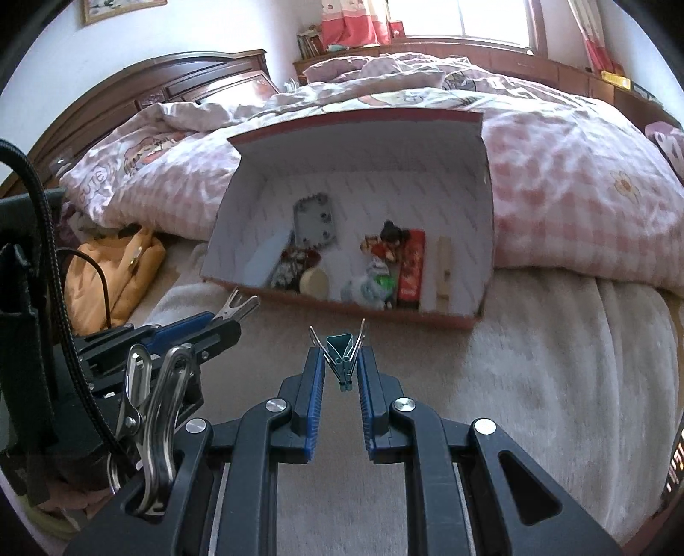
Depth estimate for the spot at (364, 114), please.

The depth is 19.9 cm.

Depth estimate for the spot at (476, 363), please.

The depth is 18.1 cm.

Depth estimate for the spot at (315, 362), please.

The depth is 10.6 cm.

